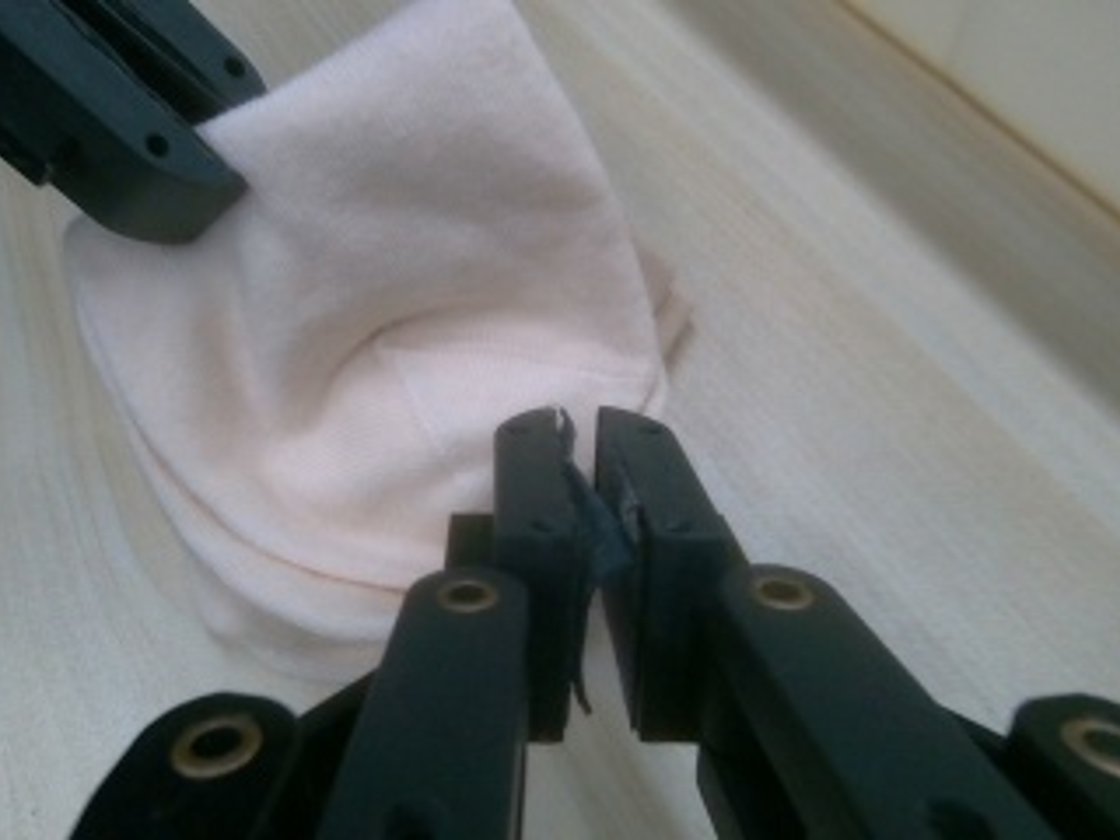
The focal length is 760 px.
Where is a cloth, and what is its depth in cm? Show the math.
Position in the image: (407, 302)
Edge pixels: (148, 471), (618, 207)
Size in the image = sqrt((618 - 148)**2 + (471 - 207)**2) = 539 px
Actual size ~ 7.6 cm
Depth = focal length * actual size / size in the image = 760 * 7.6 / 539 = 10.7 cm
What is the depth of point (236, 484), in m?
0.106
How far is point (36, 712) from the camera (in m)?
0.132
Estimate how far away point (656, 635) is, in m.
0.070
